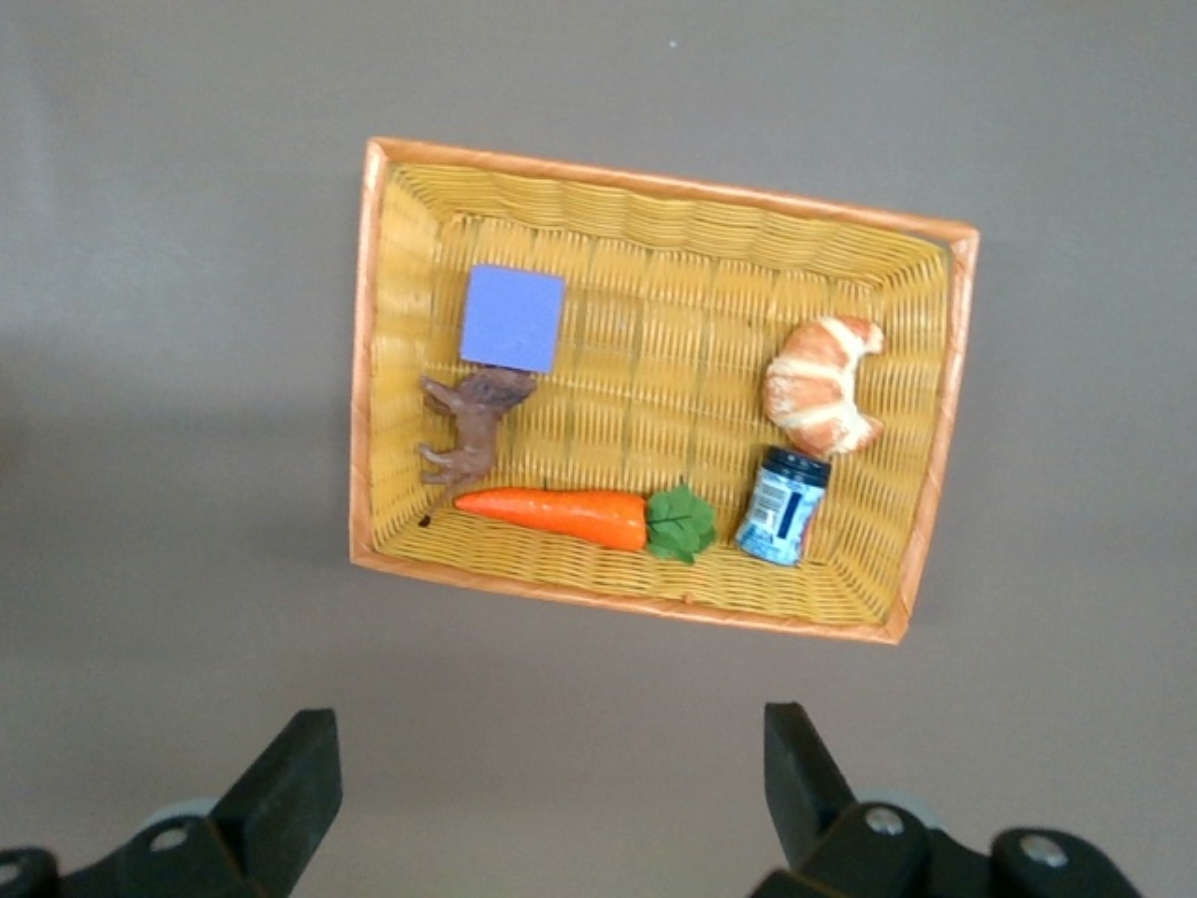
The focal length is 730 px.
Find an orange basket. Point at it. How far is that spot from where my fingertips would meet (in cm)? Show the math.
Where the fingertips would meet: pixel (554, 715), depth: about 16.4 cm
Orange basket: pixel (374, 375), depth: about 48.0 cm
Forward = object depth - fingertip depth = 48.0 - 16.4 = 31.6 cm
Right of the fingertips: about -14.0 cm
Down from the fingertips: about -11.1 cm
Distance = sqrt(forward^2 + right^2 + down^2) = sqrt(31.6^2 + (-14.0)^2 + (-11.1)^2) = 36.3 cm
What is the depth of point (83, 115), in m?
0.511
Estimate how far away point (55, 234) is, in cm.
52.6
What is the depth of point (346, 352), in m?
0.538
